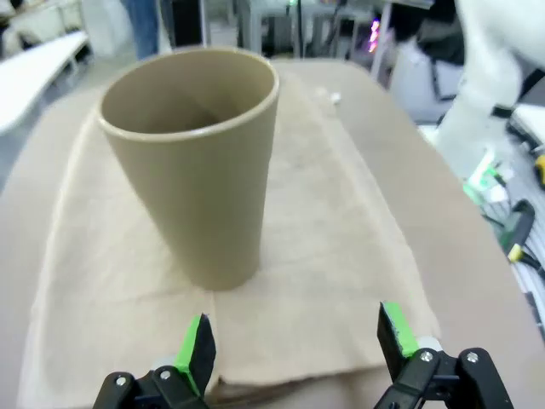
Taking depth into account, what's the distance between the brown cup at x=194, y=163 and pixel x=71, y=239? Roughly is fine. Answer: about 215 millimetres
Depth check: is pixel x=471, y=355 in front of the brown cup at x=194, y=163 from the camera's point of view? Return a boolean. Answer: true
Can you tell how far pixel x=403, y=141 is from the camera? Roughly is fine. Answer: about 380 millimetres
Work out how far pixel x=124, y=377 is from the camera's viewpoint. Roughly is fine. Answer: about 82 millimetres
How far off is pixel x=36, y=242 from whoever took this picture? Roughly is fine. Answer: about 263 millimetres
